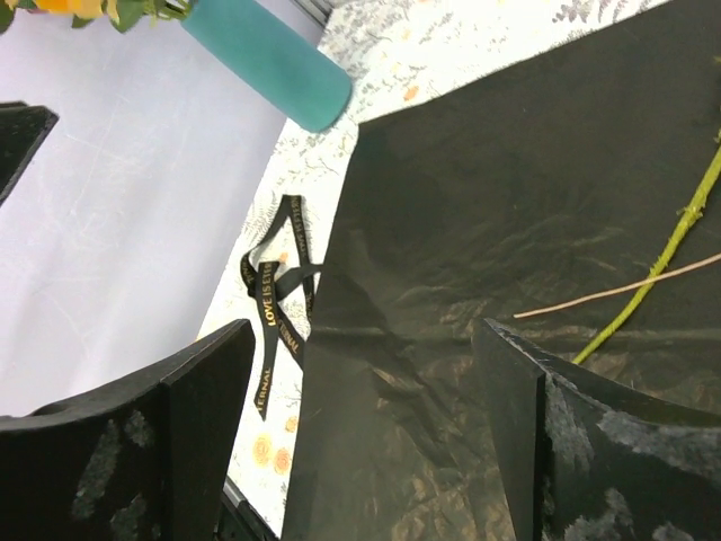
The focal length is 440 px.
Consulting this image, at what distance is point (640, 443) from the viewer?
59 millimetres

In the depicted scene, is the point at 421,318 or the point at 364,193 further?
the point at 364,193

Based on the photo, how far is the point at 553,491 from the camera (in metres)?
0.088

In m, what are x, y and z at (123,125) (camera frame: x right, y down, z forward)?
(-0.353, -0.219, 0.638)

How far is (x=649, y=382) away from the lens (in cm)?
26.7

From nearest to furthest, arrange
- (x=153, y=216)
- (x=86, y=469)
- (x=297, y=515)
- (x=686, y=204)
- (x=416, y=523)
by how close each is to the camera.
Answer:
(x=86, y=469), (x=686, y=204), (x=416, y=523), (x=297, y=515), (x=153, y=216)

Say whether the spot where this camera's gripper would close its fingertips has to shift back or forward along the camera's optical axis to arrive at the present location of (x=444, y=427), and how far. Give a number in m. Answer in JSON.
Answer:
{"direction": "forward", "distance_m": 0.202}

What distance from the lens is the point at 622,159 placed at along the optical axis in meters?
0.323

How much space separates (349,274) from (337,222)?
0.233 ft

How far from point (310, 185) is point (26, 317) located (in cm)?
43.9

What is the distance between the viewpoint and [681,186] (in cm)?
29.0

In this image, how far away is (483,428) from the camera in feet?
1.083

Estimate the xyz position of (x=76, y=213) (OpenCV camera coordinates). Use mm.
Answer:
(-413, -88, 624)

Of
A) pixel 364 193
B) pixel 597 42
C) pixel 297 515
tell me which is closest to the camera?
pixel 597 42

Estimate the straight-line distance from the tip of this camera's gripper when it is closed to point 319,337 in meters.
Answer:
0.321

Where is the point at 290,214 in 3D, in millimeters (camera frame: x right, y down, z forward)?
(-101, -81, 593)

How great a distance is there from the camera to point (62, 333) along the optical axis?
2.109 ft

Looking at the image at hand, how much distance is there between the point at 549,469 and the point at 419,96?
48.9cm

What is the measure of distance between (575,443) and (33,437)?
0.271ft

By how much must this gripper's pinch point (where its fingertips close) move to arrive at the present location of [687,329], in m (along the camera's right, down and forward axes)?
(0.196, 0.013, 0.113)

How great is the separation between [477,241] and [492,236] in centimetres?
1.5

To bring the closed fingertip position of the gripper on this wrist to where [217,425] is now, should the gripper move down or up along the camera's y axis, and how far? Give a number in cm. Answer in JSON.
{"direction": "down", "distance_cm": 2.0}

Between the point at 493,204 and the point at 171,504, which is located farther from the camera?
the point at 493,204

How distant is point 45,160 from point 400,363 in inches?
21.70

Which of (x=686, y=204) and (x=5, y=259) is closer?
(x=686, y=204)

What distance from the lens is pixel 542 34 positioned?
1.358ft

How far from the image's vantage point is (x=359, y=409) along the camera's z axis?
1.348ft
